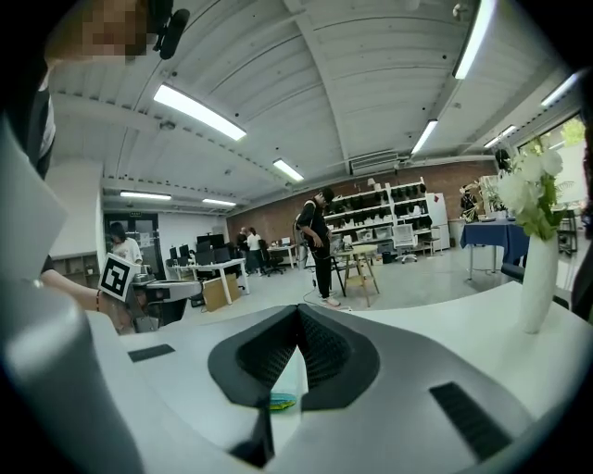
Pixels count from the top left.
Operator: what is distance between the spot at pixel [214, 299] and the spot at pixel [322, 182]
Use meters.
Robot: approx. 4.27 meters
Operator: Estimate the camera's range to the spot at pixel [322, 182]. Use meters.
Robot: approx. 4.36 meters
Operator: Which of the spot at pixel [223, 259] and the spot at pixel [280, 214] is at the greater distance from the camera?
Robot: the spot at pixel [280, 214]
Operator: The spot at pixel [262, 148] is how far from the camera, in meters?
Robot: approx. 2.54 meters
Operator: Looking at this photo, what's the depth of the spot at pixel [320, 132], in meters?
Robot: approx. 2.31 meters
